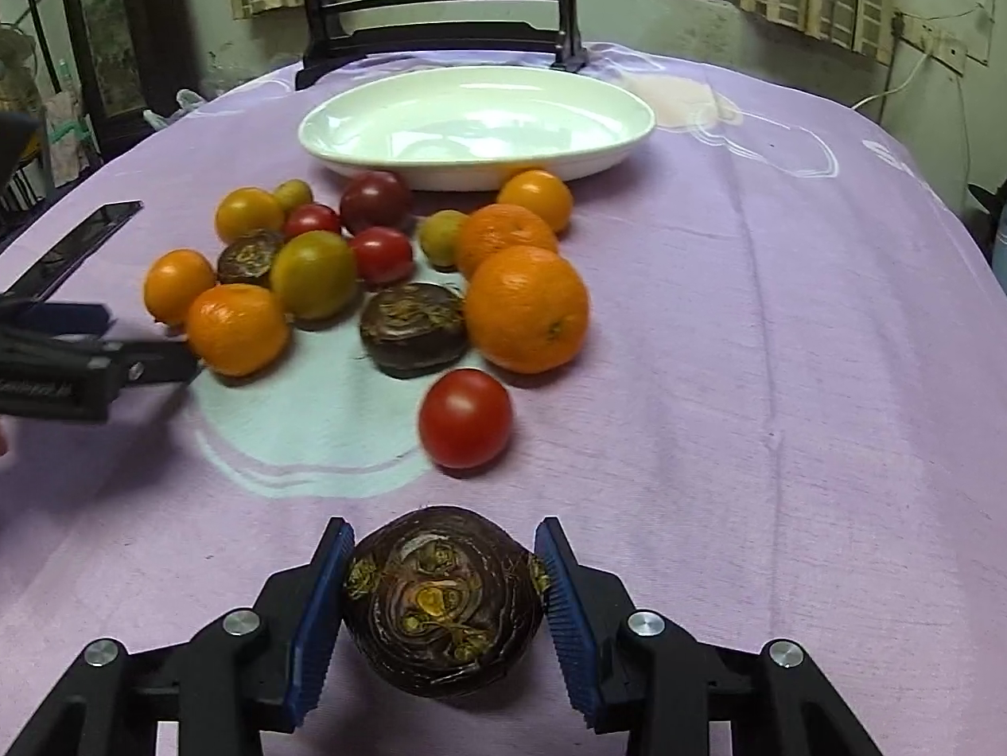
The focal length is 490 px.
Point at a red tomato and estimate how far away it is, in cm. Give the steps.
Position in the image: (464, 420)
Edges: (465, 368), (465, 473)
Span in pixels = 473 - 368 = 105 px
Actual span ~ 3.2 cm
Distance = focal length * actual span / span in pixels = 490 * 3.2 / 105 = 14.9 cm
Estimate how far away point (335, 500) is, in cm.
15.3
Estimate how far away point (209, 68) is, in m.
1.26
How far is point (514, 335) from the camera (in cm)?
16.0
